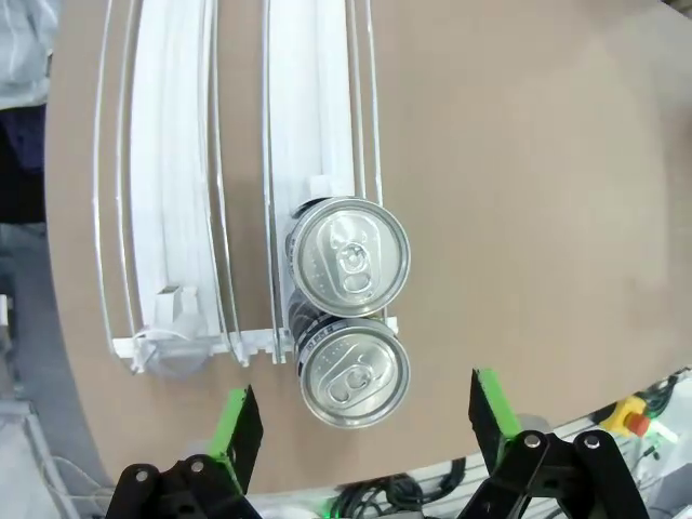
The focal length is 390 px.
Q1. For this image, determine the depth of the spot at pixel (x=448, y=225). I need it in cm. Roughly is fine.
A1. 34 centimeters

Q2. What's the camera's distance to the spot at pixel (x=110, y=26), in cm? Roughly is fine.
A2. 26 centimeters

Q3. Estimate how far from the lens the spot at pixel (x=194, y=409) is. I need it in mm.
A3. 322 millimeters

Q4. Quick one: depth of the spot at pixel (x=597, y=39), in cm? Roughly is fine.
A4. 34 centimeters

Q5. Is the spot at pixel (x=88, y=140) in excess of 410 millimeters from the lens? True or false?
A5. False

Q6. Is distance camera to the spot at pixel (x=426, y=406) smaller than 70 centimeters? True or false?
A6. True

